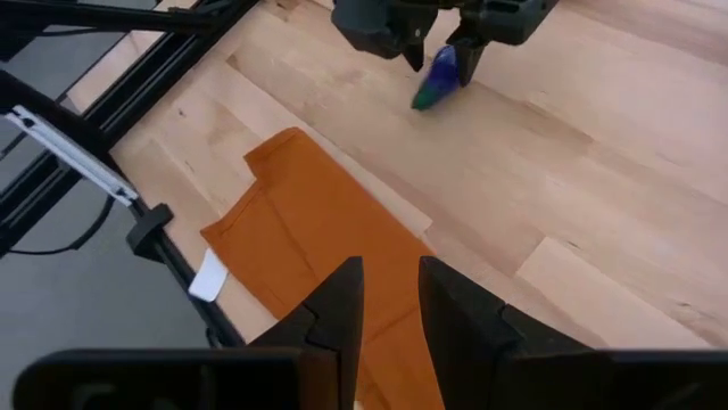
### how much further back is the surface at (677,51) compared to the surface at (580,285)
[A] 4 centimetres [B] 3 centimetres [C] 2 centimetres
[A] 4 centimetres

### how much further back is the surface at (290,17) compared to the eggplant located at (438,71)
[A] 28 centimetres [B] 14 centimetres
[B] 14 centimetres

### how much further back is the surface at (600,175) compared to the surface at (346,327)
[A] 45 centimetres [B] 23 centimetres
[B] 23 centimetres

### what depth is the surface at (489,57) at
[A] 37 centimetres [B] 17 centimetres
[A] 37 centimetres

### Find the distance between the surface at (275,214) and the camera.
[A] 19 centimetres [B] 38 centimetres [C] 10 centimetres [D] 75 centimetres
[B] 38 centimetres

### Let me check the distance from the surface at (677,51) to the surface at (290,17).
[A] 139 centimetres [B] 64 centimetres [C] 43 centimetres [D] 94 centimetres
[C] 43 centimetres

